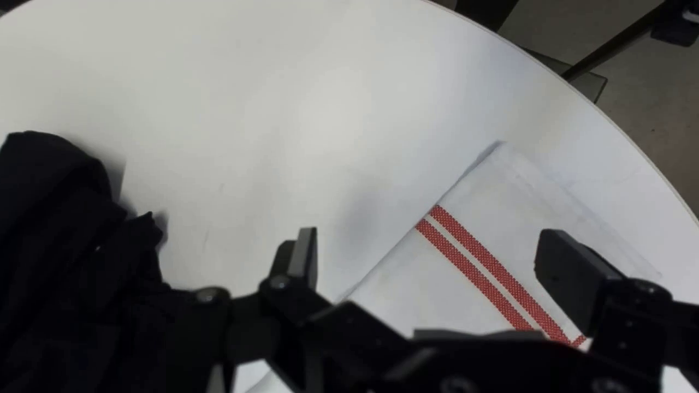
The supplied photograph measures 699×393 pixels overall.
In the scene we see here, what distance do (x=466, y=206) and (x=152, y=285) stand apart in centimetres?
26.2

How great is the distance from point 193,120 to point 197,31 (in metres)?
0.07

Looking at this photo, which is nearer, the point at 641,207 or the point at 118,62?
the point at 641,207

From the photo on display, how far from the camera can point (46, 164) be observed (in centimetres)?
30.1

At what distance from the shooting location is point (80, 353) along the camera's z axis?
0.29 m

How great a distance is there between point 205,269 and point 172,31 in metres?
0.20

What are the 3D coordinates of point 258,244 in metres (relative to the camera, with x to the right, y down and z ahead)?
(-0.078, 0.039, 0.336)

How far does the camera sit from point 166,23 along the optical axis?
1.090ft

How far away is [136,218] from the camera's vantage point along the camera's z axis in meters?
0.34

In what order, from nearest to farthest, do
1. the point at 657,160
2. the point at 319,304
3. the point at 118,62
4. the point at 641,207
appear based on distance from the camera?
1. the point at 319,304
2. the point at 641,207
3. the point at 118,62
4. the point at 657,160

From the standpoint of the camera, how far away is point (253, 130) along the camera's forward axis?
12.88 inches

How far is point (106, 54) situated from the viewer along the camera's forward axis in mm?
346

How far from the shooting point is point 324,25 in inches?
12.04

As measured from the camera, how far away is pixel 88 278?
31.3 cm

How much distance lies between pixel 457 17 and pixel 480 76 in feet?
0.15

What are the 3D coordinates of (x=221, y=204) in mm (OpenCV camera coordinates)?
(-109, 6, 340)

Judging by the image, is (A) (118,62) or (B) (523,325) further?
(A) (118,62)

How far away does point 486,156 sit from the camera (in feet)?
0.96

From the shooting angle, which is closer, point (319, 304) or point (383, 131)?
point (319, 304)

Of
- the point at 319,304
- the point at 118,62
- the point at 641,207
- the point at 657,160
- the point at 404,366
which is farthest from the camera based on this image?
the point at 657,160

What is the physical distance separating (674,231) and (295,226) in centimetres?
27.0

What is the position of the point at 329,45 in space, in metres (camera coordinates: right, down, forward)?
(-0.017, -0.117, 0.307)

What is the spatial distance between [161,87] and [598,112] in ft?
1.11
